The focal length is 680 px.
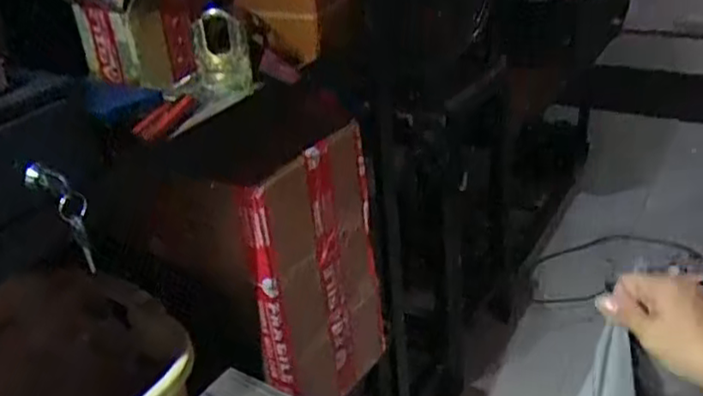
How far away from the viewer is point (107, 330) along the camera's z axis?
2.601 feet

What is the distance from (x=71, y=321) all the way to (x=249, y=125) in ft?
1.018

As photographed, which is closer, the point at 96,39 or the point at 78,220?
the point at 78,220

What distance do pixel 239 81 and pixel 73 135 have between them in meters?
0.222

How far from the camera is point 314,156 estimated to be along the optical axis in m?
0.785

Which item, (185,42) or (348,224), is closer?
(185,42)

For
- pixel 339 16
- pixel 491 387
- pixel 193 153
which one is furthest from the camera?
pixel 491 387

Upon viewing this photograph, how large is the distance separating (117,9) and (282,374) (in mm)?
460

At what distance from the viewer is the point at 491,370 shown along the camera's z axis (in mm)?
1785

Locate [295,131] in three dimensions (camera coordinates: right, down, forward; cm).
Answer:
(-6.2, -7.4, 75.1)

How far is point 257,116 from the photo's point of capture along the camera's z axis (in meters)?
0.736

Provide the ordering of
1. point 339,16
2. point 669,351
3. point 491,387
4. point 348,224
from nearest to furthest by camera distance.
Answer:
point 669,351 < point 348,224 < point 339,16 < point 491,387

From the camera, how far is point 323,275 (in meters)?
0.857

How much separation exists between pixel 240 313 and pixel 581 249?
172.3cm

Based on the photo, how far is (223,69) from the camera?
703 mm

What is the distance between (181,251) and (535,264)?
5.760 ft

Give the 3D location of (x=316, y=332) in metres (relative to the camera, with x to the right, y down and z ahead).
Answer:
(-0.047, 0.180, 0.908)

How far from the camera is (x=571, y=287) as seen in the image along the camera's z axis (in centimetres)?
235.0

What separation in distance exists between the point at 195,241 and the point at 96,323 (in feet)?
0.488

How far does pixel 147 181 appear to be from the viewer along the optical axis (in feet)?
2.647

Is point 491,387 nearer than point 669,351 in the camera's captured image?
No

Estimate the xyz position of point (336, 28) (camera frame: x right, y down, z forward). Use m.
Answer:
(-0.023, -0.261, 1.043)

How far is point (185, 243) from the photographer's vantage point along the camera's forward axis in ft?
2.787
